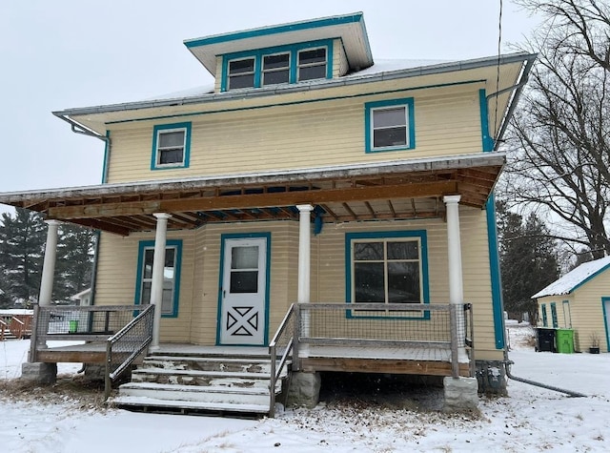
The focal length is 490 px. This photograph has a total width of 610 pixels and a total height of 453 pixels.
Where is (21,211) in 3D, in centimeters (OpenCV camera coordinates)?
(-2874, -155, 4991)

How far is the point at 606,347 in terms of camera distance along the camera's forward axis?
1912 cm

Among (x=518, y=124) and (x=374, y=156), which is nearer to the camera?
(x=374, y=156)

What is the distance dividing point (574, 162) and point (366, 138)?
19.3m

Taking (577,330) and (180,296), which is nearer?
(180,296)

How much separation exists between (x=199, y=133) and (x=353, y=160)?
3602 mm

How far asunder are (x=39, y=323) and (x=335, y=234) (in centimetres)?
569

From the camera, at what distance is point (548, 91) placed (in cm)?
2320

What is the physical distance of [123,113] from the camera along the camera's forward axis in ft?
36.6

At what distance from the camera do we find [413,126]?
9.77 metres

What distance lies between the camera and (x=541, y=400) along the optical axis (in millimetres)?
8336

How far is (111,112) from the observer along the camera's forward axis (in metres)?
11.0

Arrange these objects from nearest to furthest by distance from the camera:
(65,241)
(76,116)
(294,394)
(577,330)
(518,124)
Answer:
1. (294,394)
2. (76,116)
3. (577,330)
4. (518,124)
5. (65,241)

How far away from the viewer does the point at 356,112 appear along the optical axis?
10.2 metres

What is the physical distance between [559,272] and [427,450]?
118 ft

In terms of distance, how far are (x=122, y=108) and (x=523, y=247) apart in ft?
106

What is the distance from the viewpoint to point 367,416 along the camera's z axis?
6.82 meters

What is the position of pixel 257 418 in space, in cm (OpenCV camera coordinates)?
(-64, 260, 668)

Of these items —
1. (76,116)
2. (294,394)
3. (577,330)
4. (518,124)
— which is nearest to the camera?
(294,394)

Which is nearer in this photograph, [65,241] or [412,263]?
[412,263]

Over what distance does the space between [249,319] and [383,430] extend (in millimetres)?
4340

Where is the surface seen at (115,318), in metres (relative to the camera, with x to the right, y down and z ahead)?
(-4.29, 2.08, 11.17)

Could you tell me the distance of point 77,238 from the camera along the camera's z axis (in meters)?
49.3
